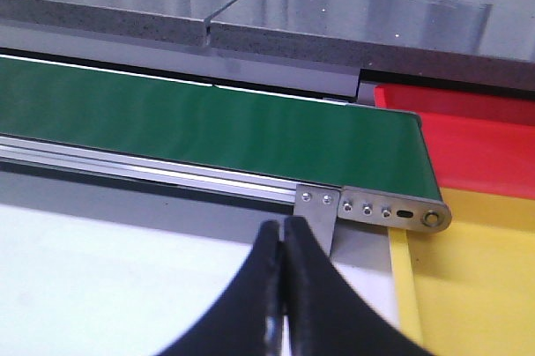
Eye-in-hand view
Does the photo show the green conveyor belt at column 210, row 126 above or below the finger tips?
above
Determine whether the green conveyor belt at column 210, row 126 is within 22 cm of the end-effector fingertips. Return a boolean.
false
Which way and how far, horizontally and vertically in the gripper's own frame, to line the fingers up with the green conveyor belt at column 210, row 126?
7 cm left and 6 cm down
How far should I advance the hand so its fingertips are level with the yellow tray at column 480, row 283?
18 cm
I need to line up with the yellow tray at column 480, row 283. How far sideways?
15 cm right
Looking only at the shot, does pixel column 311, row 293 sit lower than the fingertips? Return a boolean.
true
